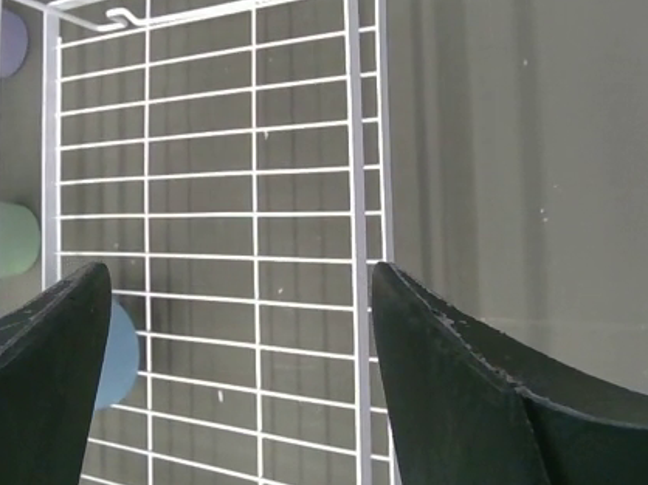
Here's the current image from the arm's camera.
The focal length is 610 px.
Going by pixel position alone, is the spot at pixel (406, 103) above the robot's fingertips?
yes
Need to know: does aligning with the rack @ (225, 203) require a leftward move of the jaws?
yes
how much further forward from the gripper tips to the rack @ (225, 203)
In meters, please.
0.192 meters
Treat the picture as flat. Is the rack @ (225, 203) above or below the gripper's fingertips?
above
